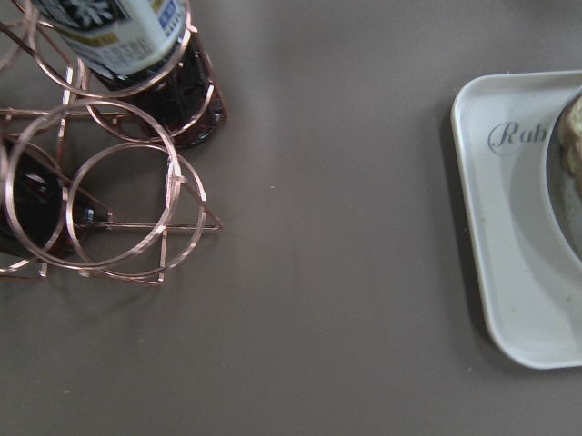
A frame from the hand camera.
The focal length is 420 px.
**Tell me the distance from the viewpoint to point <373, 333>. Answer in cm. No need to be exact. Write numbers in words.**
thirty-four centimetres

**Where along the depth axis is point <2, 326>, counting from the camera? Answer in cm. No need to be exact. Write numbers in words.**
thirty-six centimetres

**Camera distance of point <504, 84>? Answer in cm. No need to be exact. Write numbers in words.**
thirty-seven centimetres

